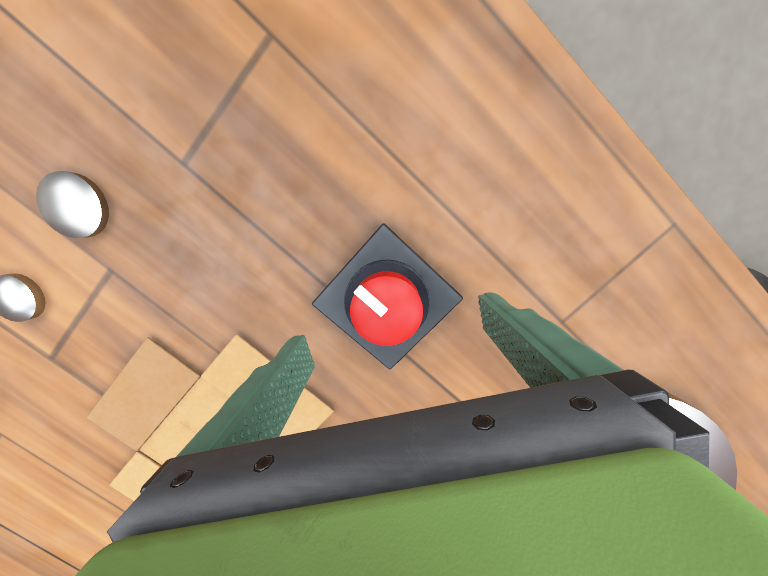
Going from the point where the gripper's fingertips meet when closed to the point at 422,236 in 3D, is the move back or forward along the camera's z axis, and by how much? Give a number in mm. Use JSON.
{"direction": "forward", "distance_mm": 64}

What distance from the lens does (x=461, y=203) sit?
0.788 ft

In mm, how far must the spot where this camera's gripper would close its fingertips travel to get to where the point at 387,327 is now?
37

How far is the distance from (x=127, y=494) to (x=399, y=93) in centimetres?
48.4

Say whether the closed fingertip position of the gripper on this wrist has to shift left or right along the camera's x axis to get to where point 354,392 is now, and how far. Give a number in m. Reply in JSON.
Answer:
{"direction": "left", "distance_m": 0.035}

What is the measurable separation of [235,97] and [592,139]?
28.1 centimetres

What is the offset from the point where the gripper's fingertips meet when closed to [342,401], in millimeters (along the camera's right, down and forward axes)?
(-47, 85, 105)

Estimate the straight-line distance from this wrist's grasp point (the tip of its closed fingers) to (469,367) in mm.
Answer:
129

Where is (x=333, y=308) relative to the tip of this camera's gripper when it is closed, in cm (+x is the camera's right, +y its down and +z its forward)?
(-5.0, -1.0, 6.8)

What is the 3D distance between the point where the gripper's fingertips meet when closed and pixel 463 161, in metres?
0.151

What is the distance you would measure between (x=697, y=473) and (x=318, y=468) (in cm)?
6.3

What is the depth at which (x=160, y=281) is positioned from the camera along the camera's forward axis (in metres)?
0.262

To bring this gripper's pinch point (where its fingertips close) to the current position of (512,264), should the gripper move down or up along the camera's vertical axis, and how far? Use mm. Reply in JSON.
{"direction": "up", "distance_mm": 49}

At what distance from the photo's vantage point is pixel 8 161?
240 mm

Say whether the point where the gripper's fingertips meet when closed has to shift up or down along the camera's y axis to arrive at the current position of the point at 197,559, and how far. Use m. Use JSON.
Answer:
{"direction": "down", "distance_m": 0.017}

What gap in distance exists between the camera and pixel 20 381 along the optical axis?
291mm

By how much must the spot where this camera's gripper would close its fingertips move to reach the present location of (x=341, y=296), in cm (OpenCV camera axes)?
(-4.2, -2.1, 6.5)

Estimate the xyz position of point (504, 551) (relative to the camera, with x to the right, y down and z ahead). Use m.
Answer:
(0.016, 0.035, 0.038)

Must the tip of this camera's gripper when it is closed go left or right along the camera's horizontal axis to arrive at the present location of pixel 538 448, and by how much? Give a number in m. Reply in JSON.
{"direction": "right", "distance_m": 0.022}

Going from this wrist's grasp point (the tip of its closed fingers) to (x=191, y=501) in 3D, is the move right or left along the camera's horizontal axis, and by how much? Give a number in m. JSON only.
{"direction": "left", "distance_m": 0.046}
